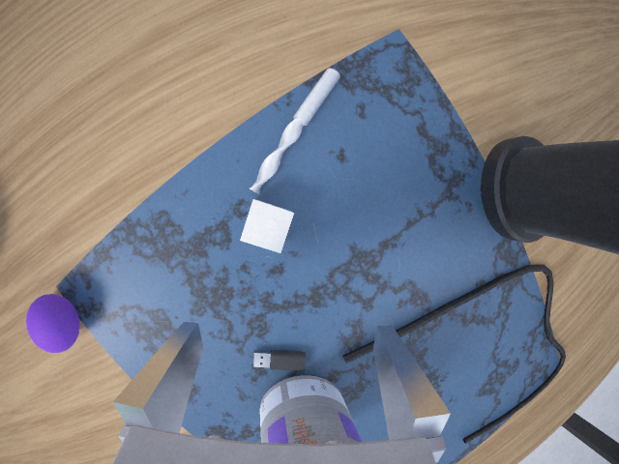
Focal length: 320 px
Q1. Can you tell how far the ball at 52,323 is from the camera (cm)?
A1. Somewhere near 15.6 cm.

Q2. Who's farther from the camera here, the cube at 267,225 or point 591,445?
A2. Point 591,445, by depth.

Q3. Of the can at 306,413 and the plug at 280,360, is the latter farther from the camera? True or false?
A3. True

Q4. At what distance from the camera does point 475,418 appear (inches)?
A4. Depth: 10.4 in.

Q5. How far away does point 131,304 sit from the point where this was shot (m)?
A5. Somewhere near 0.200 m.

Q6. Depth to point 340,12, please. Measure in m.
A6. It's roughly 0.199 m from the lens.

